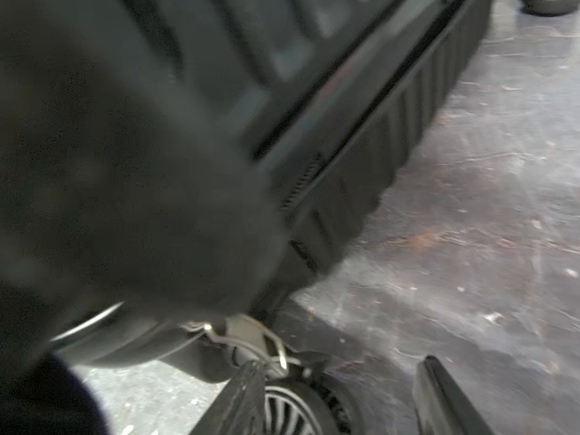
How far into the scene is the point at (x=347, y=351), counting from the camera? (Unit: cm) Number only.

17.4

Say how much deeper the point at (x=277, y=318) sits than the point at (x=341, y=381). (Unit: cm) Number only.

3.3

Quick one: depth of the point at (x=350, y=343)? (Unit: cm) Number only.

17.5

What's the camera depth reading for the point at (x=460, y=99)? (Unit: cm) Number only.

23.5

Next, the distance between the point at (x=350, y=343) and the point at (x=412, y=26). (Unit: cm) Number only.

15.8

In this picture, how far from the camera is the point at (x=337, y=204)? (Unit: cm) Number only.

16.7

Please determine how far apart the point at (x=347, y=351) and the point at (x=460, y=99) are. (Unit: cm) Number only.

20.1

